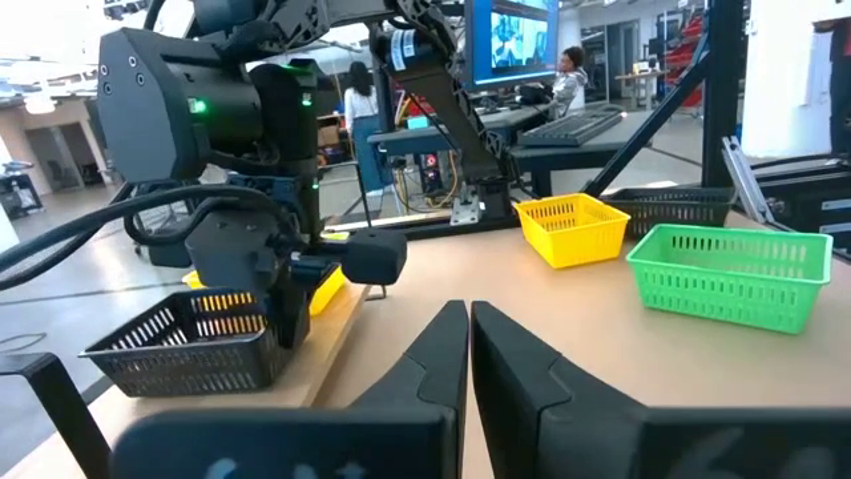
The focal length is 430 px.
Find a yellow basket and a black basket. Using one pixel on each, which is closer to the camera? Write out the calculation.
Yellow basket: pixel (580, 245), depth ≈ 65.7 cm
Black basket: pixel (208, 353), depth ≈ 35.7 cm
Comparison: 35.7 < 65.7
Closer: black basket
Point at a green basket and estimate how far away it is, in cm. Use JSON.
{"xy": [742, 277], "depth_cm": 42.9}
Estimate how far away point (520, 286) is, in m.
0.628
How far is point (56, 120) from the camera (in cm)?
409.7
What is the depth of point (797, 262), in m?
0.494
